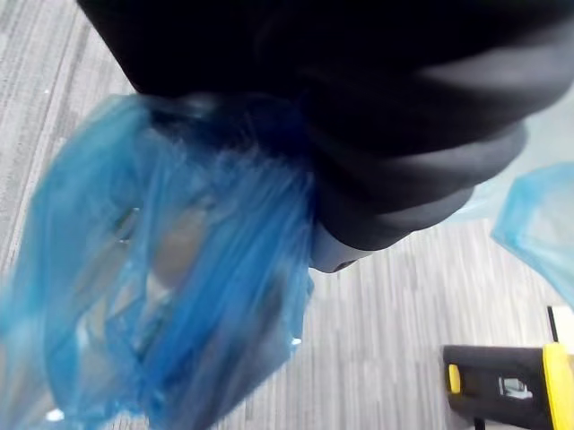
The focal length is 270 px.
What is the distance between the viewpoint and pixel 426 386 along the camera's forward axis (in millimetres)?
1189

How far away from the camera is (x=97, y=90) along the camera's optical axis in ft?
2.020

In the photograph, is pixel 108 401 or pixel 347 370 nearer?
pixel 108 401

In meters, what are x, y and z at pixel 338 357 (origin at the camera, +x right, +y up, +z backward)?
(0.147, -0.445, -0.896)

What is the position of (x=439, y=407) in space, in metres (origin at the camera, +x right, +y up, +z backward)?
(0.655, -0.832, -1.225)

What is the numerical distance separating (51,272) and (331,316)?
33.27 inches

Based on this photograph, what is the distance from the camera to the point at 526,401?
1084mm

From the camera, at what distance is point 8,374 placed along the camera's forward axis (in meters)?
0.144

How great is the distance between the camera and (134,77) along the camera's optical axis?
0.096 meters

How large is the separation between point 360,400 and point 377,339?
21.4 cm

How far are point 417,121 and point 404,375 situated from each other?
1.291 m

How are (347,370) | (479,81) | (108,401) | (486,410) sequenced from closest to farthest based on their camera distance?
1. (479,81)
2. (108,401)
3. (347,370)
4. (486,410)

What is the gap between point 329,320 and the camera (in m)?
0.898

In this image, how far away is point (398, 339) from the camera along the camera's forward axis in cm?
111.9

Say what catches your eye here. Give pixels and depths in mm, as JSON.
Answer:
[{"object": "large trash can", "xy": [511, 386], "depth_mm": 1137}]

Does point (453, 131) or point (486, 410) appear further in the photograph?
point (486, 410)

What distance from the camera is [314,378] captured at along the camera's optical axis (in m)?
0.825

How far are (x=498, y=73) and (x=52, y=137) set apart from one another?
0.742 meters
